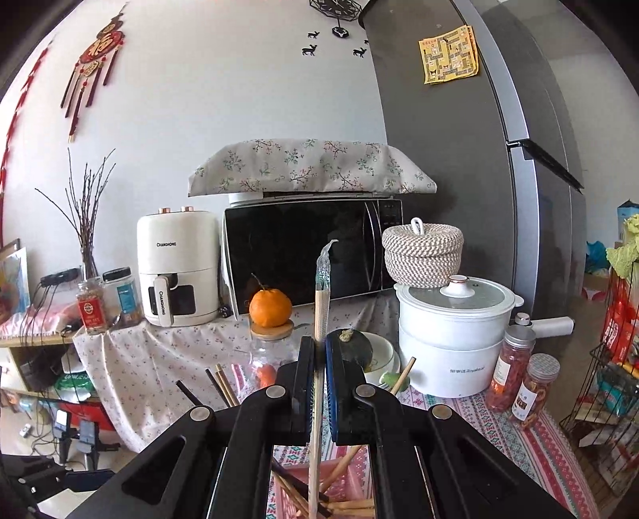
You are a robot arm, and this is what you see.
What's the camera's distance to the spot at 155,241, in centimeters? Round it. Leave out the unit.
49
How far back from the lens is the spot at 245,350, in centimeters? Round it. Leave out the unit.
60
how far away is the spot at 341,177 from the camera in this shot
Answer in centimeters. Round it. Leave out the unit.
53
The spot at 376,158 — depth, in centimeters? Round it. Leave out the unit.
55
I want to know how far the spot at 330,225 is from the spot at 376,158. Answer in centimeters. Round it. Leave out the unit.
21
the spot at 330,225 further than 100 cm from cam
No
